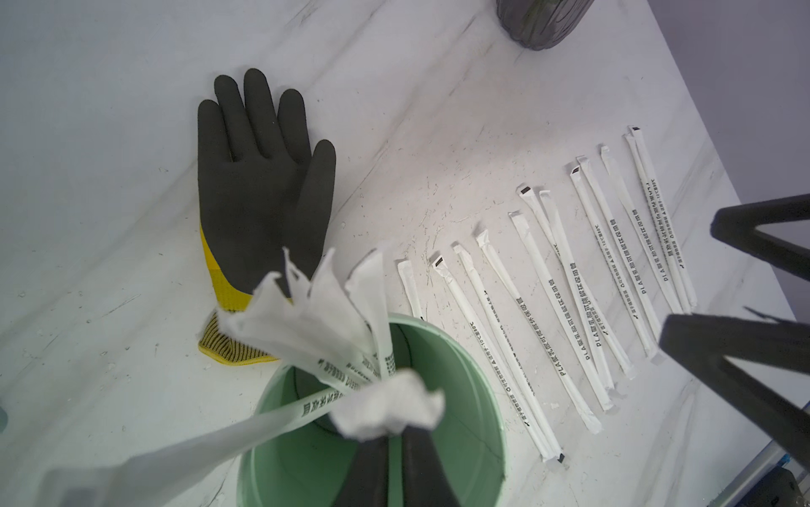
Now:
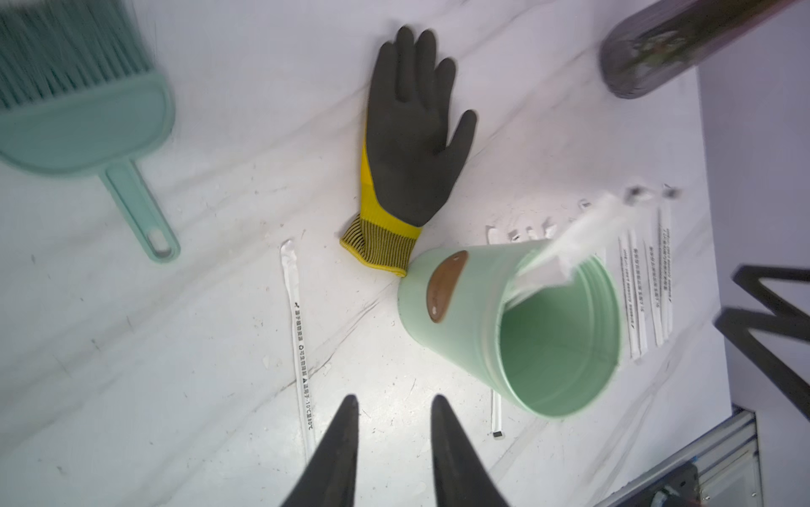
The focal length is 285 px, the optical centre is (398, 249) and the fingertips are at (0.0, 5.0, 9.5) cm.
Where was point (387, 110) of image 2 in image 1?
[219, 178]
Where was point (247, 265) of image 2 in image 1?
[92, 409]
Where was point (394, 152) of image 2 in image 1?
[243, 220]
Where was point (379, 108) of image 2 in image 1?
[209, 179]
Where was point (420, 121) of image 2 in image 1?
[267, 174]
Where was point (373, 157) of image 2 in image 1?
[212, 238]
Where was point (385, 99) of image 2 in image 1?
[214, 167]
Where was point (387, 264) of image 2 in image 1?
[260, 355]
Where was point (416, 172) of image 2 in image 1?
[280, 231]
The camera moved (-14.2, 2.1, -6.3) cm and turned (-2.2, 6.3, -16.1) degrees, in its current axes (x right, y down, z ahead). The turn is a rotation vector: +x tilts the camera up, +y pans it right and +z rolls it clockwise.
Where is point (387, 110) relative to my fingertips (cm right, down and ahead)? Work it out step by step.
Match in image 1: (219, 178)
Lens distortion: small
Corrected for the turn = (219, 178) rotated by (2.2, -6.3, 16.1) degrees = (201, 104)
Disparity in x = 201 − 387 = -186 px
Pixels from centre = 201 − 398 = -197 px
Depth = (focal length × move right − pixels from centre × move ahead) / disparity = (285 × (-14.2) − (-197) × (-6.3)) / (-186) = (-4047 − 1241.1) / (-186) = -5288.1 / (-186) = 28.4 cm
Right of the camera ≈ -1.1 cm
Down from the camera ≈ -13.0 cm
From the fingertips = (right, down, depth) − fingertips = (-1.1, -13.0, 28.4) − (0.0, 5.0, 9.5) = (-1.1, -18.0, 18.9) cm
Between the fingers? no
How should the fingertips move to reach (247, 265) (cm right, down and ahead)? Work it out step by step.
Match in image 1: (92, 409)
Lens distortion: small
Corrected for the turn = (92, 409) rotated by (2.2, -6.3, 16.1) degrees = (-16, 311)
Disparity in x = -16 − 247 = -263 px
Pixels from centre = -16 − 398 = -414 px
Depth = (focal length × move right − pixels from centre × move ahead) / disparity = (285 × (-14.2) − (-414) × (-6.3)) / (-263) = (-4047 − 2608.2) / (-263) = -6655.2 / (-263) = 25.3 cm
Right of the camera = (x − centre x) × depth / focal length = (247 − 398) × 25.3 / 285 = -13.4 cm
Down from the camera = (y − centre y) × depth / focal length = (265 − 249) × 25.3 / 285 = 1.4 cm
From the fingertips = (right, down, depth) − fingertips = (-13.4, 1.4, 25.3) − (0.0, 5.0, 9.5) = (-13.4, -3.6, 15.8) cm
Between the fingers? no
